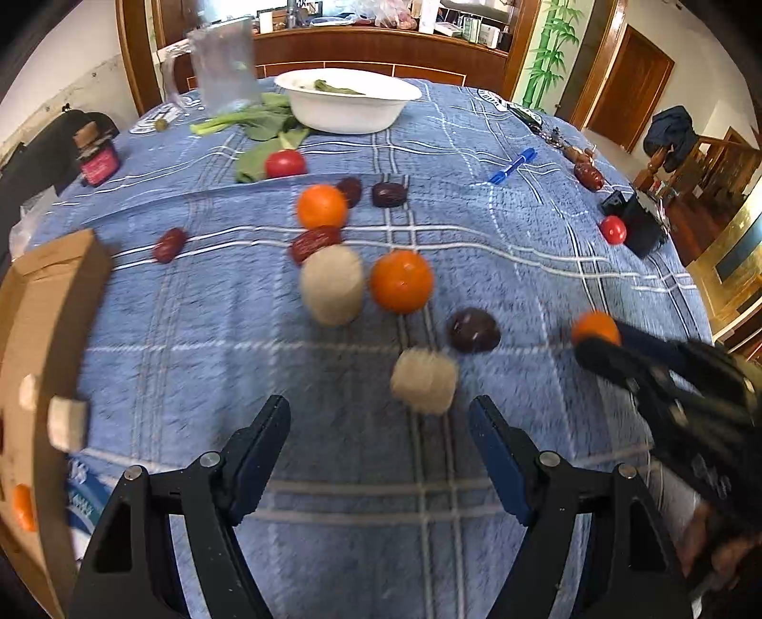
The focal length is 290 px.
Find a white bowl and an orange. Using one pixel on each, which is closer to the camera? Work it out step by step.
White bowl: pixel (334, 112), depth ≈ 21.9 cm
Orange: pixel (400, 276), depth ≈ 14.5 cm
Comparison: 14.5 < 21.9
Closer: orange
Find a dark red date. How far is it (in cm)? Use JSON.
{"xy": [173, 239], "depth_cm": 16.4}
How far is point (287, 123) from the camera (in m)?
0.24
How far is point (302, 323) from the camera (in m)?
0.15
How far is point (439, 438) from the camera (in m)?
0.13
